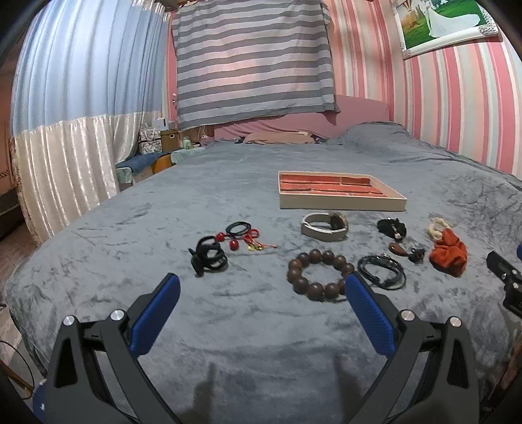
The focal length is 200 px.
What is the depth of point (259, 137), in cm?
187.0
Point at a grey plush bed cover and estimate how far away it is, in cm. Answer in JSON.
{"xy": [243, 349], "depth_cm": 15.5}
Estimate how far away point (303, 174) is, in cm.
64.9
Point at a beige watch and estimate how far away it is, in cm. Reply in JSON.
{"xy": [338, 221], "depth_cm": 33.5}
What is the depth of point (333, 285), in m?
0.211
